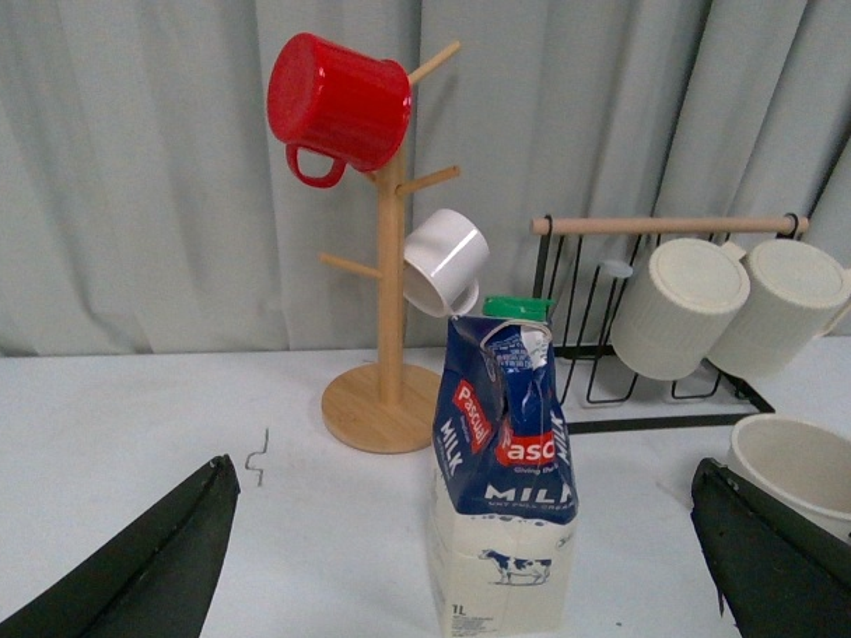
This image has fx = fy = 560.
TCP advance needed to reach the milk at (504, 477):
4.6 inches
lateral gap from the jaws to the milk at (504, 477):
1.5 inches right
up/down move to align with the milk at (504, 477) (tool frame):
4.5 inches down
